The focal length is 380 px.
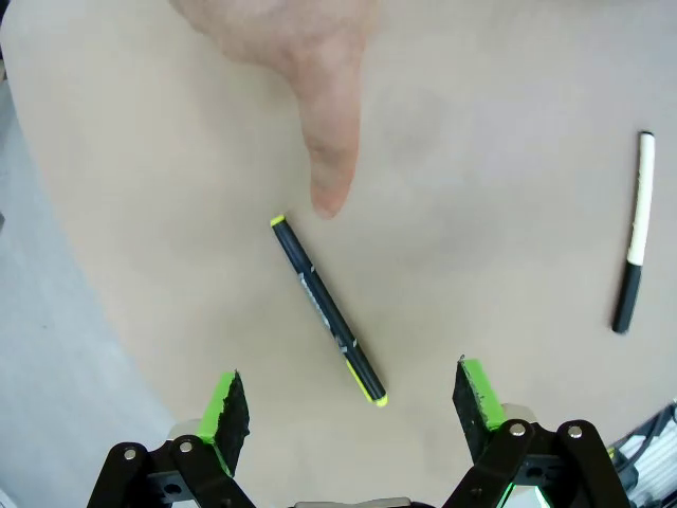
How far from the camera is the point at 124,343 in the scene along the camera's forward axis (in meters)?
0.252

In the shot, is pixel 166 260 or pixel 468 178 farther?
pixel 166 260

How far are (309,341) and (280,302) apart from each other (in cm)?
3.1

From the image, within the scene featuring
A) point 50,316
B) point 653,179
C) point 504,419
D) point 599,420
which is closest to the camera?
point 504,419

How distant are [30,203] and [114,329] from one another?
4.650 ft

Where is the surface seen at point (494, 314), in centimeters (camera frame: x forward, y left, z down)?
(22.6, -10.0, 3.6)

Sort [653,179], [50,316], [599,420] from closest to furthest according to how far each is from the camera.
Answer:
[653,179] < [599,420] < [50,316]

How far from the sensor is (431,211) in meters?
0.213

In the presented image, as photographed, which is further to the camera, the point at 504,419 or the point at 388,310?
the point at 388,310

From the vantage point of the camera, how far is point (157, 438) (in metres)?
1.410

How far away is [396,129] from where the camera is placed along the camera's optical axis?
0.669 feet

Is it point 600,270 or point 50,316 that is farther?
point 50,316

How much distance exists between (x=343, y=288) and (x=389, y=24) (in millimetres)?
158

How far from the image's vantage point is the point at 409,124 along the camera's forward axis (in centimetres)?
20.3

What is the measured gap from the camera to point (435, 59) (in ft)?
0.630

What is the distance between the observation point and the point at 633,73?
179 millimetres

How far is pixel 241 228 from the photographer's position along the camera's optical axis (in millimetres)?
224

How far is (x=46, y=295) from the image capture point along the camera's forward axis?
1.270 metres

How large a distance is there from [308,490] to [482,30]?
1.152 ft

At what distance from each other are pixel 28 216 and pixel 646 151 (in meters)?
1.759

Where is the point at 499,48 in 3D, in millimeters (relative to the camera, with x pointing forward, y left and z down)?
(186, -95, -122)

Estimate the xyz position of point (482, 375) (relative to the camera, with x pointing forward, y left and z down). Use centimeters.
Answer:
(12.6, -5.2, 4.2)

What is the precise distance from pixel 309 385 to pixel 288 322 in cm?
4.8
